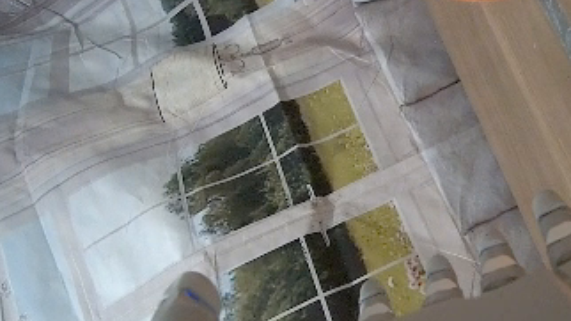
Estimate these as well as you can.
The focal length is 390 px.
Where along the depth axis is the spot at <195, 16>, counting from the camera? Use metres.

0.750 m

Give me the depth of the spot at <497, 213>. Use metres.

0.441 m

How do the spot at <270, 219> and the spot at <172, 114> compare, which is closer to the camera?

the spot at <270, 219>

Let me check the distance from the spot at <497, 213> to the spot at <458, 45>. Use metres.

0.199 m

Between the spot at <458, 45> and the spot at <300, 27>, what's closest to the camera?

the spot at <458, 45>

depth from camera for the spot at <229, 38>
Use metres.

0.703 m

